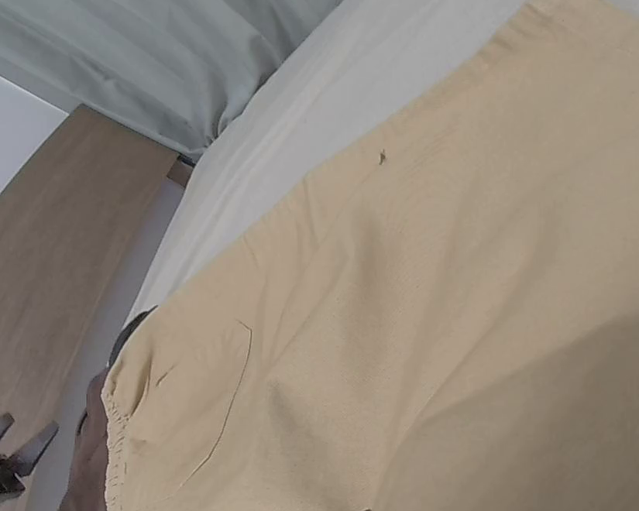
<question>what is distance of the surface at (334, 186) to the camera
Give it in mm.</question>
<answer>251mm from the camera.</answer>
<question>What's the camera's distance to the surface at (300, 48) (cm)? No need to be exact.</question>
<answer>That's 107cm.</answer>
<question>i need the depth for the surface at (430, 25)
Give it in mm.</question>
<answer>Estimated at 336mm.</answer>
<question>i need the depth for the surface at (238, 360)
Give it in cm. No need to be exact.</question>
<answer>The depth is 26cm.</answer>
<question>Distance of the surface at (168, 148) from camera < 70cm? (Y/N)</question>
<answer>N</answer>
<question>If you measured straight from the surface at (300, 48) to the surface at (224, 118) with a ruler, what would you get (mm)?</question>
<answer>roughly 372mm</answer>
